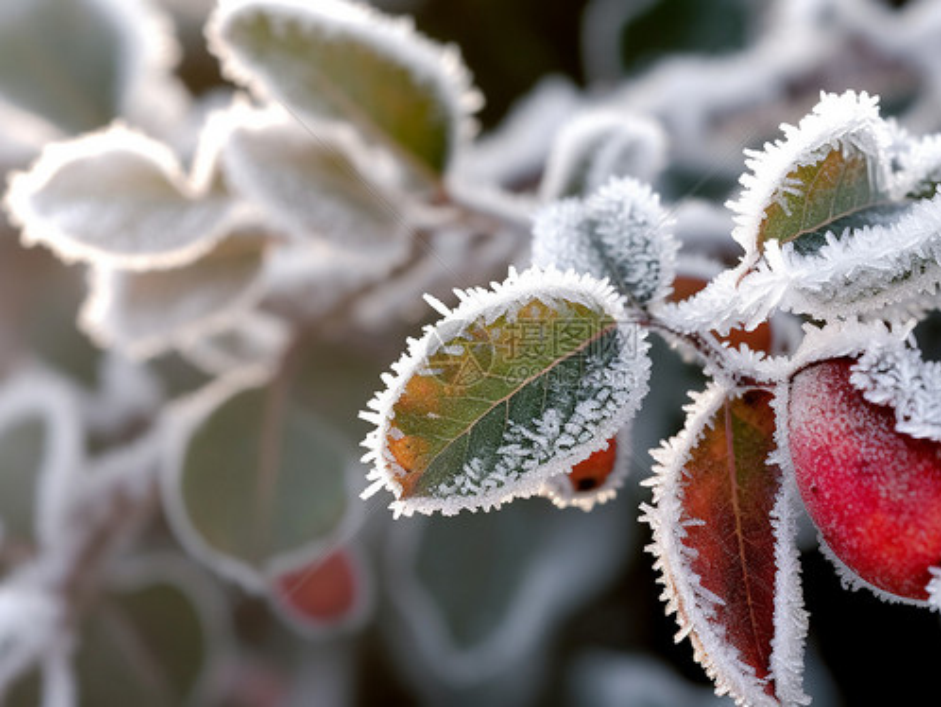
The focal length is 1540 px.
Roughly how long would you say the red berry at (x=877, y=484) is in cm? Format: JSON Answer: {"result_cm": 1.8}
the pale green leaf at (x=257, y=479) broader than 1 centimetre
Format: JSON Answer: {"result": true}
